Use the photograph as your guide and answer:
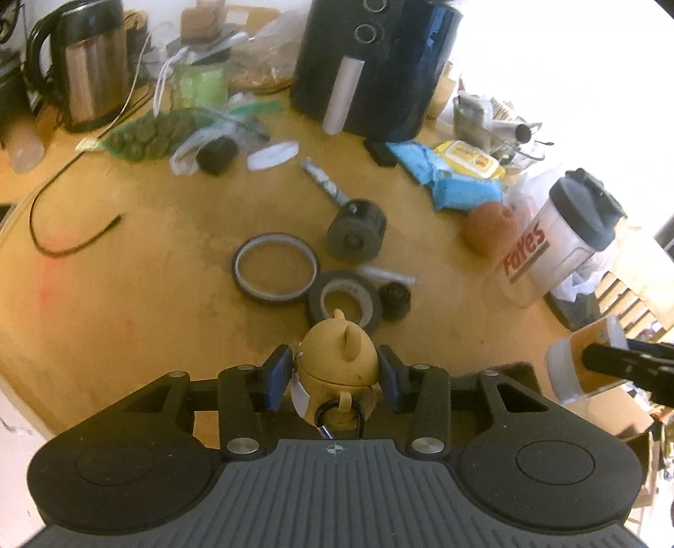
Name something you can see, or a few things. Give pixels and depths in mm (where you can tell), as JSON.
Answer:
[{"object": "black tape roll", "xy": [346, 299], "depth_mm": 318}, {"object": "steel kettle", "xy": [91, 63]}, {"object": "shaker bottle", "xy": [560, 245], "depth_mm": 262}, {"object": "thinner tape ring", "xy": [276, 268]}, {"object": "white-lidded tub", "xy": [565, 367], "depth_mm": 168}, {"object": "small black cap", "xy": [395, 297], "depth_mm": 308}]

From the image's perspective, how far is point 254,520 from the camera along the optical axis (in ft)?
0.13

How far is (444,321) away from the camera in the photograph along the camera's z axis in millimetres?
333

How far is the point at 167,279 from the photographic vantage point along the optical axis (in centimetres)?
28.6

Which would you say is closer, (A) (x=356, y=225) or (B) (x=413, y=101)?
(A) (x=356, y=225)

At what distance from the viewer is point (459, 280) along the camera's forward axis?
37.4cm

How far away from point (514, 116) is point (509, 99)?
0.10 m

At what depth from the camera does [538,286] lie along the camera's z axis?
31.5 cm

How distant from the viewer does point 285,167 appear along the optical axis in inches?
16.55

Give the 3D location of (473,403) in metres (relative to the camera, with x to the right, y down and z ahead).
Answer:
(0.044, 0.038, 0.086)

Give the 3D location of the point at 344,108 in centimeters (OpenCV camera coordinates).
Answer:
(1.5, -25.6, 41.7)

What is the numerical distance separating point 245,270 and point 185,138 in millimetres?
237

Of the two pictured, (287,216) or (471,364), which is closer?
(471,364)

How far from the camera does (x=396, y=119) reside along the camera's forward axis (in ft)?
1.57

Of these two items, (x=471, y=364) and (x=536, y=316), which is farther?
(x=536, y=316)

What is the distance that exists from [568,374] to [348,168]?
0.39 metres

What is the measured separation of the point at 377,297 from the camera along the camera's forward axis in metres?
0.30

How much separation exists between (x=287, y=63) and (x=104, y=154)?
410 millimetres
